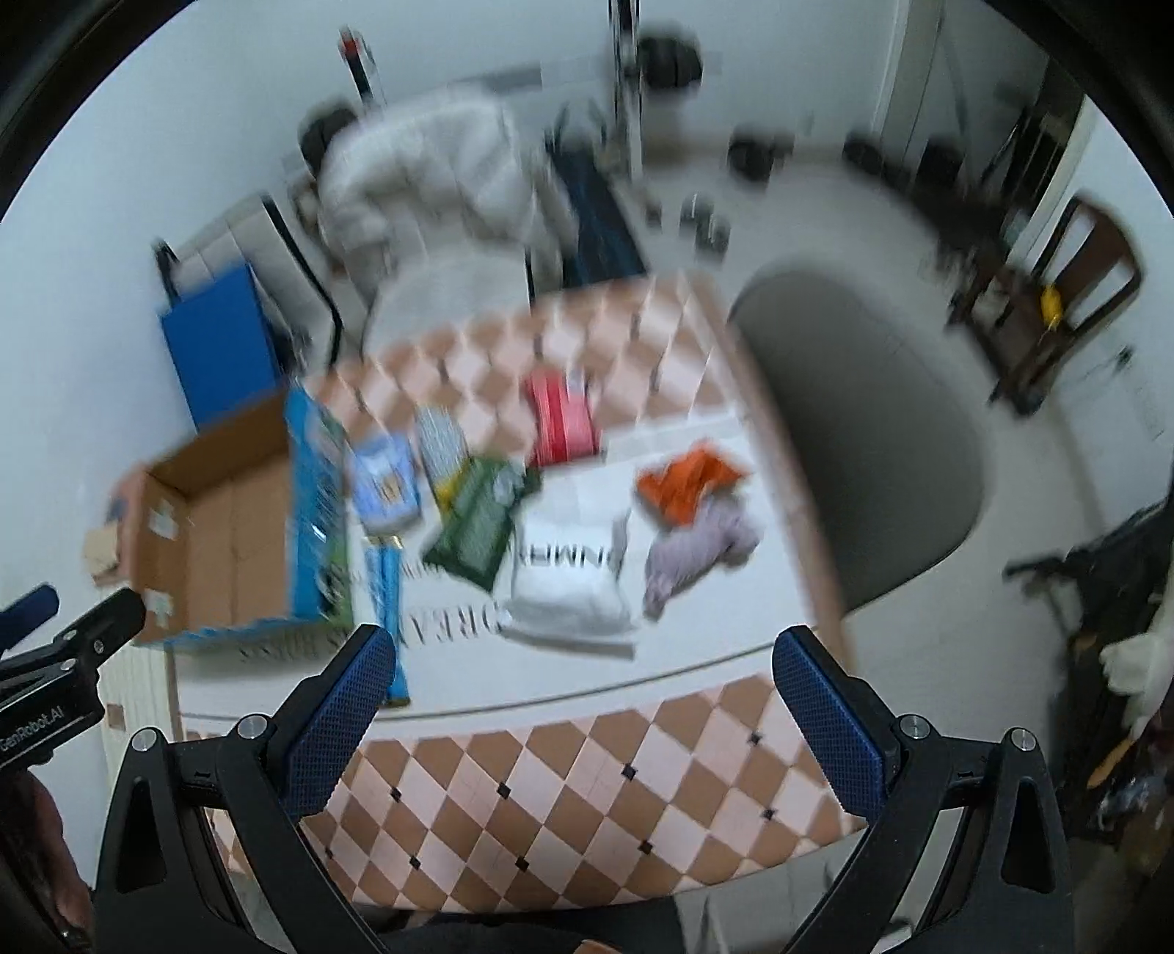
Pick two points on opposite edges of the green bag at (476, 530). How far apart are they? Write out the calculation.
True size ≈ 13.4 cm
Edge pixels: (456, 576), (507, 461)
Apparent size = √((507 − 456)² + (576 − 461)²) = 126 px
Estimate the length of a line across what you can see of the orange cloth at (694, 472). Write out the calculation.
True size ≈ 9.0 cm
Edge pixels: (652, 510), (718, 452)
Apparent size = √((718 − 652)² + (510 − 452)²) = 88 px
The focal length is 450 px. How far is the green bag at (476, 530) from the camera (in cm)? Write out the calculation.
Depth = focal length × true size ÷ apparent size = 450 × 13.4 ÷ 126 = 47.9 cm
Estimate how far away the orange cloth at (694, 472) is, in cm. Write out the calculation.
Depth = focal length × true size ÷ apparent size = 450 × 9.0 ÷ 88 = 46.0 cm
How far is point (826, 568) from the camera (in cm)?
43.2
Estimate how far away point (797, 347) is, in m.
0.434
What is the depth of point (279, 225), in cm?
75.1
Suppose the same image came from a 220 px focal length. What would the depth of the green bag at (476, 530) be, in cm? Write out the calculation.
Depth = focal length × true size ÷ apparent size = 220 × 13.4 ÷ 126 = 23.4 cm
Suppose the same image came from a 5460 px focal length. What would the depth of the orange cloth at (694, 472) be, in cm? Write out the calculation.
Depth = focal length × true size ÷ apparent size = 5460 × 9.0 ÷ 88 = 558.4 cm
